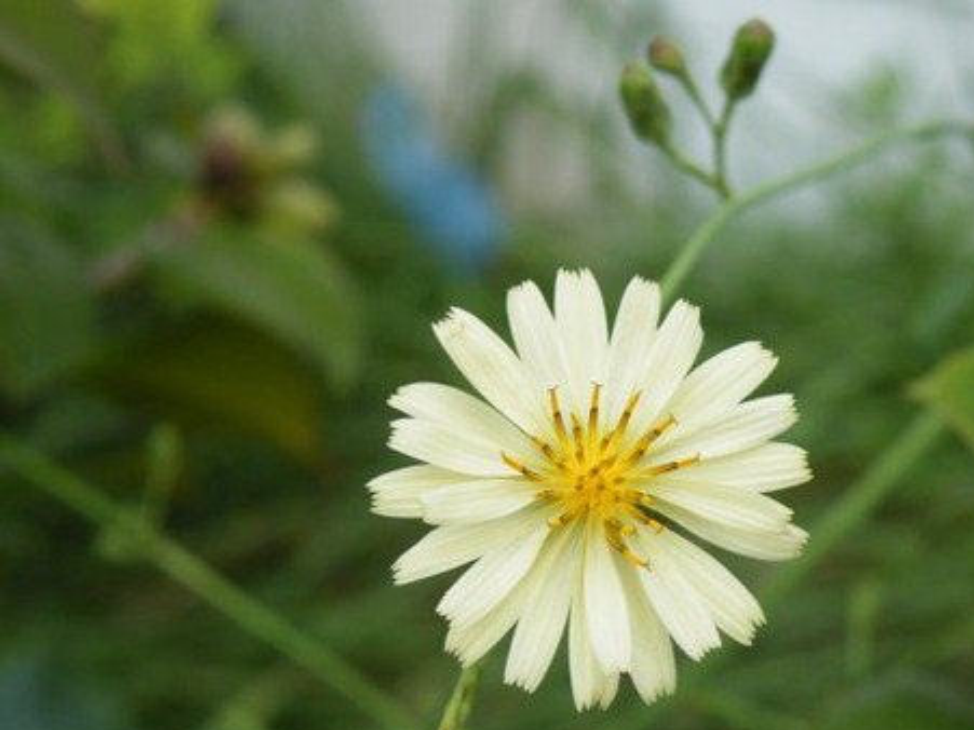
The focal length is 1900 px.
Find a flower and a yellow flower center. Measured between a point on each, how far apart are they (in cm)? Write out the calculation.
Flower: at (594, 487), depth ≈ 11.6 cm
Yellow flower center: at (599, 471), depth ≈ 11.7 cm
Difference in the image plane ≈ 0.1 cm
Depth difference = 11.7 - 11.6 = 0.1 cm
Straight-line distance = sqrt(difference in the image plane^2 + depth difference^2) = sqrt(0.1^2 + 0.1^2) = 0.1 cm
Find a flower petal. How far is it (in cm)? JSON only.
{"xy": [543, 612], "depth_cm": 11.1}
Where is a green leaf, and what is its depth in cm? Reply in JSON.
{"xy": [221, 383], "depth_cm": 19.2}
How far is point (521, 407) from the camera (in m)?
0.114
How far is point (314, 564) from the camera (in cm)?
22.5
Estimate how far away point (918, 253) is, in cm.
27.6
